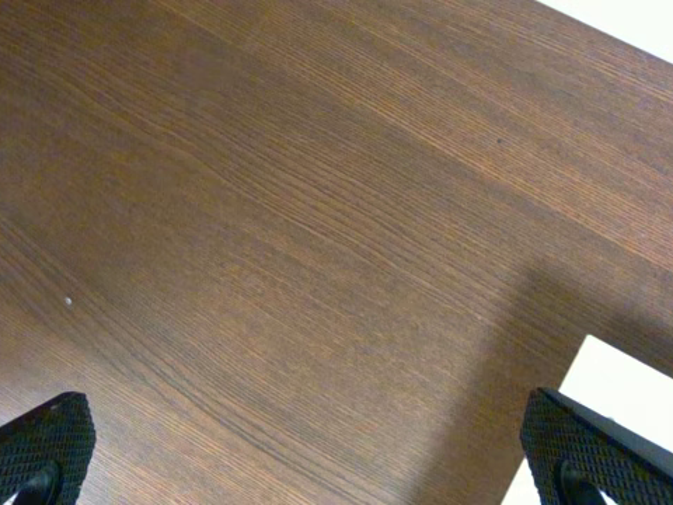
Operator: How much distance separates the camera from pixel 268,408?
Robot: About 0.342 metres
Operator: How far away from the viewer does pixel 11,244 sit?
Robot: About 0.357 metres
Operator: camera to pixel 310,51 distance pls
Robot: About 0.372 metres
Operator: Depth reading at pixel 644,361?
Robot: About 0.344 metres
